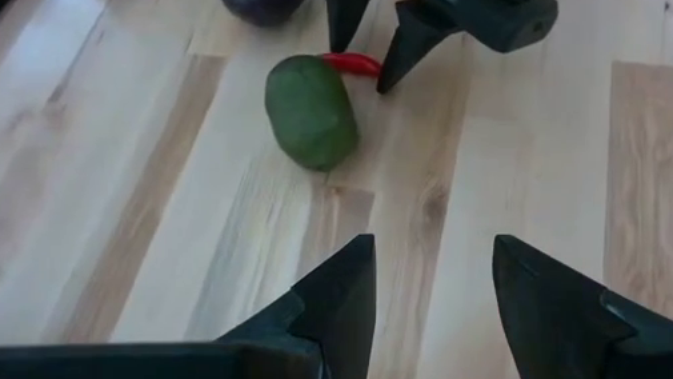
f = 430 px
Say the depth of the red chili at (351, 63).
[a] 287mm
[b] 588mm
[c] 1203mm
Answer:
a
Say the depth of the dark green fruit at (308, 106).
[a] 30mm
[b] 60mm
[c] 242mm
[d] 121mm
Answer:
c
sideways move needed to align with the red chili at (351, 63)?
[a] 40mm to the right
[b] 40mm to the left
Answer:
b
Do we move right or left to line up with the dark green fruit at (308, 106)?
[a] left
[b] right
Answer:
a
